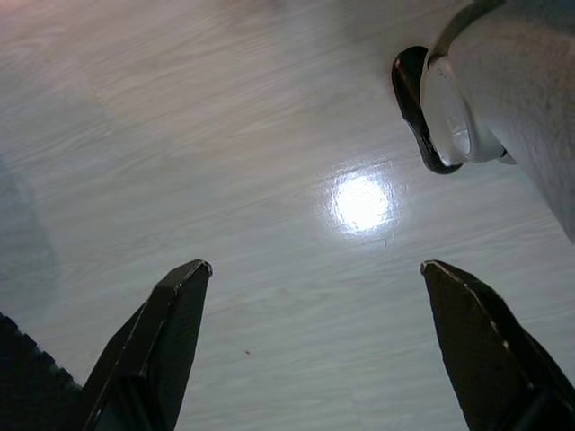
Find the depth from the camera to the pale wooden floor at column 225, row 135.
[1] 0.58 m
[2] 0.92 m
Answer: [1] 0.58 m
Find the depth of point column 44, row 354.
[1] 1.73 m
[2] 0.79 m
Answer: [2] 0.79 m
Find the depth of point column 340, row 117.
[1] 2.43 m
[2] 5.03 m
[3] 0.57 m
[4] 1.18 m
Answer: [3] 0.57 m
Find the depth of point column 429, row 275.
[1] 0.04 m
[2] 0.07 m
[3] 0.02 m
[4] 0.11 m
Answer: [4] 0.11 m
